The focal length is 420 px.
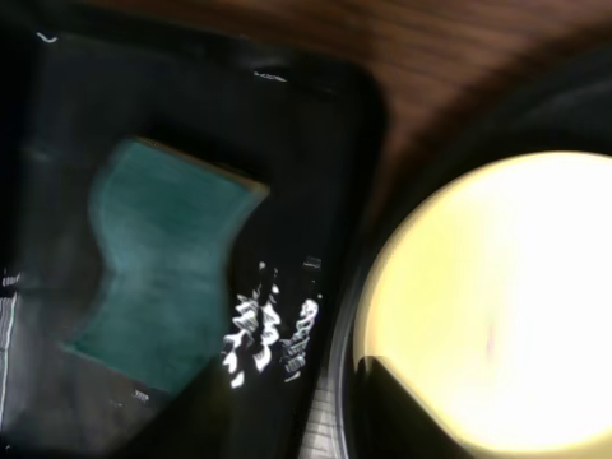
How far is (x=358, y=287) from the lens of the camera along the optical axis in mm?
225

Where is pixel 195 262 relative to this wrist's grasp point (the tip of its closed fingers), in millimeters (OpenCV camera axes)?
(-52, -17, 114)

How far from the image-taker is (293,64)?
8.29 inches

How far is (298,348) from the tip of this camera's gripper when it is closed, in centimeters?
14.4

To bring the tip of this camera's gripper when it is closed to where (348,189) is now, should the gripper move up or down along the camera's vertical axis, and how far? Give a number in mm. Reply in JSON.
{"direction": "up", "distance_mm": 55}

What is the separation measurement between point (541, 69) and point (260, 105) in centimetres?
14.4

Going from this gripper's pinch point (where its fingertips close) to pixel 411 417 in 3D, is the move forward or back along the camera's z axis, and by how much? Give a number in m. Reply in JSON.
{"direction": "back", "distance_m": 0.029}

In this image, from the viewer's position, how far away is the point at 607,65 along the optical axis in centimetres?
20.2

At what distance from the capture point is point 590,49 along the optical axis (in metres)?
0.211

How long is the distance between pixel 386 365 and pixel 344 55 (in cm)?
16.6

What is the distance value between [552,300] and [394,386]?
0.188 meters

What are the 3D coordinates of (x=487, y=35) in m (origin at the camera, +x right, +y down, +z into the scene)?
(0.091, -0.098, 0.210)

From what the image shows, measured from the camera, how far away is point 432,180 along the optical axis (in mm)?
211

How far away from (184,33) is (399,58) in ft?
0.362

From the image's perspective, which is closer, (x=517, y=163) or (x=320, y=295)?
(x=517, y=163)

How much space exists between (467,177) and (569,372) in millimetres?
124

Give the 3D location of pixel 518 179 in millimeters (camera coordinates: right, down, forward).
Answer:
(104, -25, 206)

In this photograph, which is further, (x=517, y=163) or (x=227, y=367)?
(x=227, y=367)

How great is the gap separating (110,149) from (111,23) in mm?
63

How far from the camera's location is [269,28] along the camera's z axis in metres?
0.210

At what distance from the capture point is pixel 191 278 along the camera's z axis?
0.695 ft

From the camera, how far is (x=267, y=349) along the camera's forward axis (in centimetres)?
23.6

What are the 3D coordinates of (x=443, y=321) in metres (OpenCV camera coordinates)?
(0.073, 0.050, 0.225)

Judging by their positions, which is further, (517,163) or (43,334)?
(43,334)

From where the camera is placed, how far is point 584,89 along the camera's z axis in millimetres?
206
